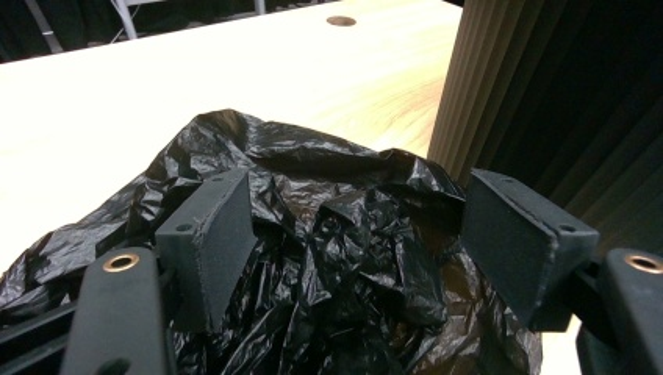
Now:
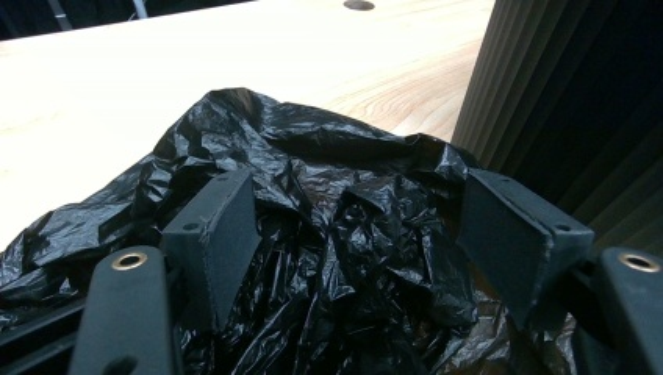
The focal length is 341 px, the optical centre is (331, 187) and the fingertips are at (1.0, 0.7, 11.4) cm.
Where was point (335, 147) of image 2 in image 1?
[315, 163]
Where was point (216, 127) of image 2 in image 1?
[204, 148]
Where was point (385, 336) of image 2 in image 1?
[362, 337]
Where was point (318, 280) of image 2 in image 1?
[299, 287]
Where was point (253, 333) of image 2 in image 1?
[241, 337]
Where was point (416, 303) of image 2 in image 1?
[390, 306]
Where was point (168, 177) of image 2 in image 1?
[160, 197]
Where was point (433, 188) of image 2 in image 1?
[408, 198]
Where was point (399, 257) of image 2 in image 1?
[374, 263]
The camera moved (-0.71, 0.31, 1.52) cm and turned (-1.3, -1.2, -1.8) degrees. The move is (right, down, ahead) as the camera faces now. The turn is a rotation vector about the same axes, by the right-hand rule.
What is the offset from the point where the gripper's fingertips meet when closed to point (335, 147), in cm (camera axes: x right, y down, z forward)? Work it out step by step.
Same point in image 1: (315, 163)
Lens distortion: small
Corrected for the turn = (315, 163) rotated by (1.3, 1.2, 1.8) degrees = (323, 155)
Disparity in x = 323 - 335 = -12 px
Pixels from centre = 323 - 331 = -8 px
Depth = (focal length * move right - pixels from centre * move ahead) / disparity = (341 * (-0.71) - (-8) * 1.52) / (-12) = (-242.11 - (-12.16)) / (-12) = -229.95 / (-12) = 19.2 cm
Right of the camera = (x - centre x) * depth / focal length = (335 - 331) * 19.2 / 341 = 0.2 cm
Down from the camera = (y - centre y) * depth / focal length = (147 - 187) * 19.2 / 341 = -2.3 cm
Offset = (right, down, depth) - fingertips = (0.2, -2.3, 19.2) - (1.0, 0.7, 11.4) = (-0.8, -3.0, 7.8) cm
Between the fingers? no
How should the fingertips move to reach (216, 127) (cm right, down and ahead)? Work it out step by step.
Same point in image 1: (204, 148)
Lens distortion: small
Corrected for the turn = (204, 148) rotated by (1.3, 1.2, 1.8) degrees = (213, 137)
Disparity in y = 137 - 127 = 10 px
Pixels from centre = 137 - 187 = -50 px
Depth = (focal length * move down - pixels from centre * move ahead) / disparity = (341 * 0.31 - (-50) * 1.52) / 10 = (105.71 - (-76)) / 10 = 181.71 / 10 = 18.2 cm
Right of the camera = (x - centre x) * depth / focal length = (216 - 331) * 18.2 / 341 = -6.1 cm
Down from the camera = (y - centre y) * depth / focal length = (127 - 187) * 18.2 / 341 = -3.2 cm
Offset = (right, down, depth) - fingertips = (-6.1, -3.2, 18.2) - (1.0, 0.7, 11.4) = (-7.1, -3.9, 6.8) cm
Between the fingers? no
